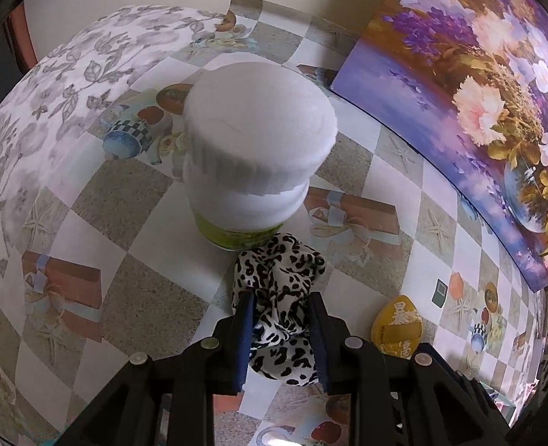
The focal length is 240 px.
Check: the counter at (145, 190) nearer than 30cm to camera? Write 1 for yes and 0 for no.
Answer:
1
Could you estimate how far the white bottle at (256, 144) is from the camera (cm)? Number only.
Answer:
6.1
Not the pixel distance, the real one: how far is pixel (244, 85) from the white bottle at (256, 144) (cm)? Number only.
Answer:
2.5
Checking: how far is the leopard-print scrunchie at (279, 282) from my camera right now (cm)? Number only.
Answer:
11.3
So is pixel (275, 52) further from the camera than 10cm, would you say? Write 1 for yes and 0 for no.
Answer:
1
